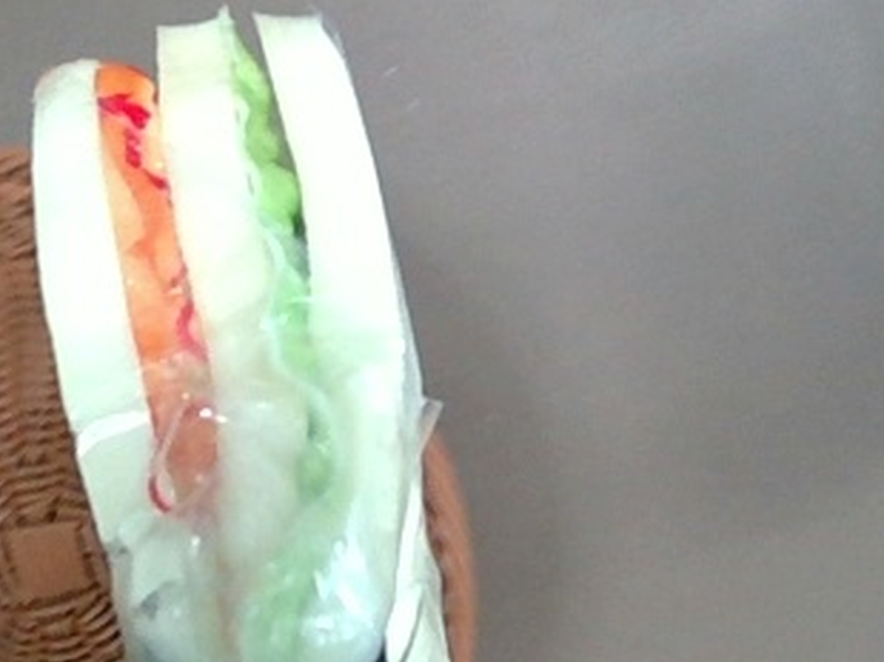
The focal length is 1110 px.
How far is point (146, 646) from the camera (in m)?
0.126
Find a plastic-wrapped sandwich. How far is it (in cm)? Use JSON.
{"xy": [223, 303], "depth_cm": 14.5}
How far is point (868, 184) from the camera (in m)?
0.382
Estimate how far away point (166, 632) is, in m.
0.126
